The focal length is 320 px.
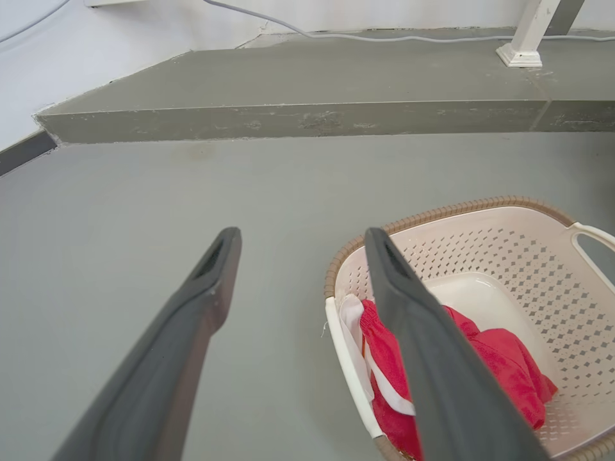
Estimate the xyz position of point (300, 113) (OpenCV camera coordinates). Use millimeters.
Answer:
(-13, -229, 604)

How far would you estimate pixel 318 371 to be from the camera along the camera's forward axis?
39.6 centimetres

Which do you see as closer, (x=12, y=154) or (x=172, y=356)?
(x=172, y=356)

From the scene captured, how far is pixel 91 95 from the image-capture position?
63.6cm

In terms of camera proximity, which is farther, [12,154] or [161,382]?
[12,154]

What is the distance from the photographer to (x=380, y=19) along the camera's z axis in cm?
80.1

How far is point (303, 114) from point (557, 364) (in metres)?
0.539

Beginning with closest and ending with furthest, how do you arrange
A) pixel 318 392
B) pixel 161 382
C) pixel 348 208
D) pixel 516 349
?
pixel 161 382, pixel 516 349, pixel 318 392, pixel 348 208

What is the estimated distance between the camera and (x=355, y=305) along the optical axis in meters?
0.337

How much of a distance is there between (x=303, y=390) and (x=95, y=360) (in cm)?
28.2

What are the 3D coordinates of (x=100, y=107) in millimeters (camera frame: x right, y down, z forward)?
(-423, -252, 608)

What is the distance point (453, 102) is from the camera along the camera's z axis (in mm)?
586

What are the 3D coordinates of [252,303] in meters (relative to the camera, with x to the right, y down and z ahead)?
(-0.078, 0.104, 0.449)

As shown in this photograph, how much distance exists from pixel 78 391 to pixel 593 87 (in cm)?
100.7

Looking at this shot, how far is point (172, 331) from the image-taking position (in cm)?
7.0

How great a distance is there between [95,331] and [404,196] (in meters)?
0.524

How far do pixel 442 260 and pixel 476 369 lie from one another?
377mm

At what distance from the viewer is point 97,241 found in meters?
0.514

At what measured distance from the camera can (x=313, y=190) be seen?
1.857 ft

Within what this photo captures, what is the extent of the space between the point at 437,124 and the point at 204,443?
0.645m

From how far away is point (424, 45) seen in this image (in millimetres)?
714

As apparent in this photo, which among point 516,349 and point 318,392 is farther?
point 318,392

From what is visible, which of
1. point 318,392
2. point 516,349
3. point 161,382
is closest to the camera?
point 161,382
